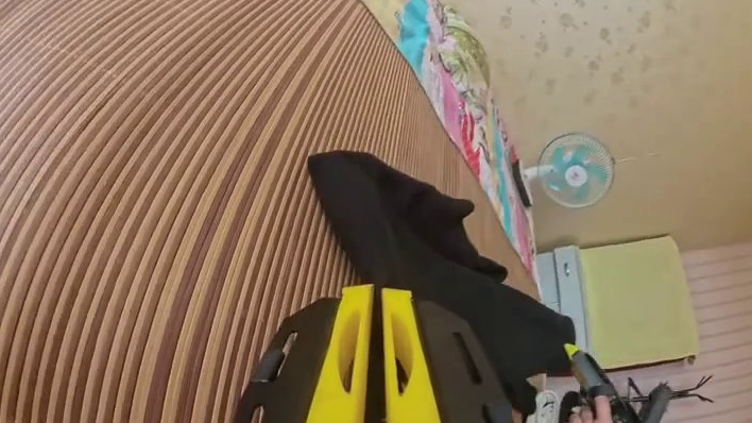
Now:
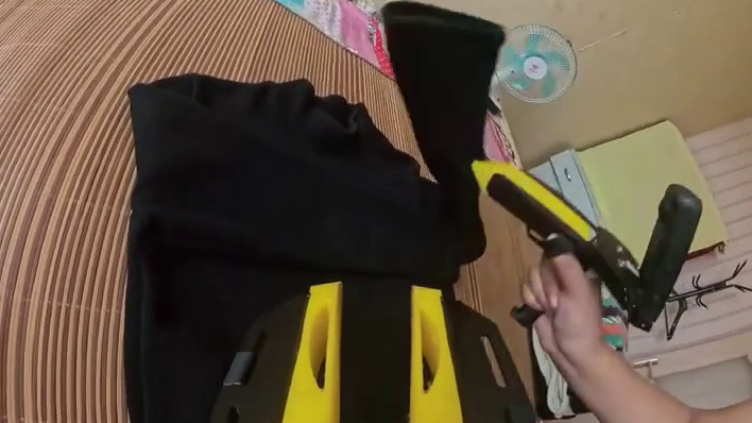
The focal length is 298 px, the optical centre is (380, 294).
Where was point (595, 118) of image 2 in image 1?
[606, 223]
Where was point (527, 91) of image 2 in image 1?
[561, 194]
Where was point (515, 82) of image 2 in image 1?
[553, 183]
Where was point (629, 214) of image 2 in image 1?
[614, 316]
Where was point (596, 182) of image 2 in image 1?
[591, 280]
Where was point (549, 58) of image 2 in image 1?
[591, 170]
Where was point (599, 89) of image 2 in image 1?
[619, 199]
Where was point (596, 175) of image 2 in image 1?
[592, 274]
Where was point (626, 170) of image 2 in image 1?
[621, 276]
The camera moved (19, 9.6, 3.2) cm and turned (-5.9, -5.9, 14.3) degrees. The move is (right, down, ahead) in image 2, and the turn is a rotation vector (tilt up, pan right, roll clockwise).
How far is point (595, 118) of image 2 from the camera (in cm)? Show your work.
In image 1: (606, 223)
Lens distortion: too large to triangulate
Depth by eye ~ 166.2 cm
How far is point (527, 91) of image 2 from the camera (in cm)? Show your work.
In image 1: (561, 194)
Lens distortion: too large to triangulate
Depth by eye ~ 116.2 cm
